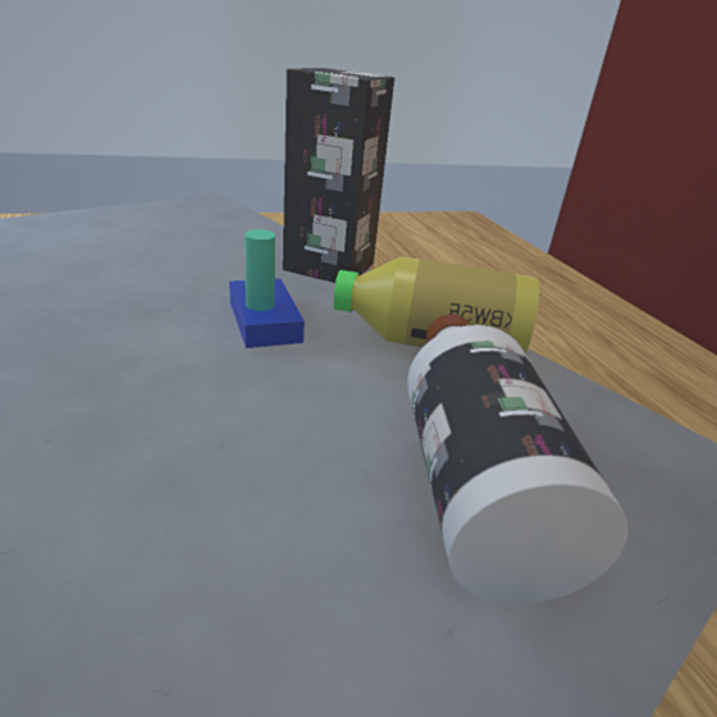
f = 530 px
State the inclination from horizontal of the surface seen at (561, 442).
about 16°
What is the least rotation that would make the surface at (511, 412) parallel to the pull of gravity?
about 80°
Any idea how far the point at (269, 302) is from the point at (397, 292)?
about 95 millimetres
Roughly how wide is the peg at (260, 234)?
about 21 millimetres
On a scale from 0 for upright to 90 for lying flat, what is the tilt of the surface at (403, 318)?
about 3°
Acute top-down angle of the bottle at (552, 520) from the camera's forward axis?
about 7°
